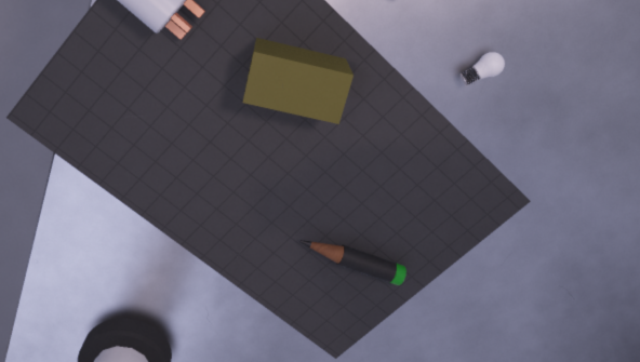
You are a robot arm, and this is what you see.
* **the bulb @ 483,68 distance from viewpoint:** 44 cm.
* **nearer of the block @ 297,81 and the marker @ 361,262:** The block.
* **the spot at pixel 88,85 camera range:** 44 cm.
